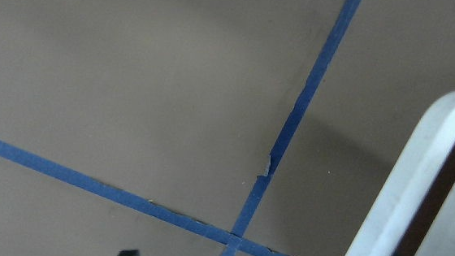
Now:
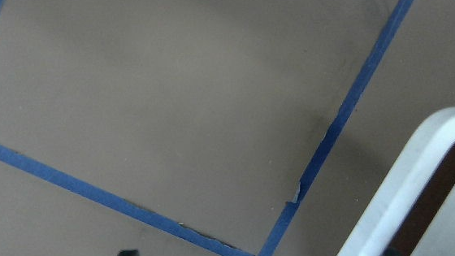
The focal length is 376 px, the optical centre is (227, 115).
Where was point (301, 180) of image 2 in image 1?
[271, 153]
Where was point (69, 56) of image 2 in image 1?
[28, 32]
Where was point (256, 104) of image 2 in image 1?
[222, 76]
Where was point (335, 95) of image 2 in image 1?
[302, 66]
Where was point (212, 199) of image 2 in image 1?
[181, 175]
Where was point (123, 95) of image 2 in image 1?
[85, 70]
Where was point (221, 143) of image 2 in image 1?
[188, 117]
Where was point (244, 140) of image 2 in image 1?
[212, 113]
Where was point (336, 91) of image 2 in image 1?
[303, 61]
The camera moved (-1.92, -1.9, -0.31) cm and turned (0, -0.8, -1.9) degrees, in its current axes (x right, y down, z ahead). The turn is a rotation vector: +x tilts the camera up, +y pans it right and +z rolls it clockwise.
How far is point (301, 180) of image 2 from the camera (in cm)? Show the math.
Same point in image 1: (271, 153)
Lens distortion: small
Without the rotation = (271, 153) rotated by (0, 0.8, 1.9) degrees = (275, 155)
Shift in x = 275 − 301 = -26 px
Pixels from centre = 275 − 227 = 48 px
Depth = (focal length × move right − pixels from centre × move ahead) / shift = (376 × (-1.92) − 48 × (-0.31)) / (-26) = (-721.92 − (-14.88)) / (-26) = -707.04 / (-26) = 27.2 cm
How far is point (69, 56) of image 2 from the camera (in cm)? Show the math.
Same point in image 1: (28, 32)
Lens distortion: small
Without the rotation = (28, 32) rotated by (0, 0.8, 1.9) degrees = (38, 26)
Shift in x = 38 − 69 = -31 px
Pixels from centre = 38 − 227 = -189 px
Depth = (focal length × move right − pixels from centre × move ahead) / shift = (376 × (-1.92) − (-189) × (-0.31)) / (-31) = (-721.92 − 58.59) / (-31) = -780.51 / (-31) = 25.2 cm
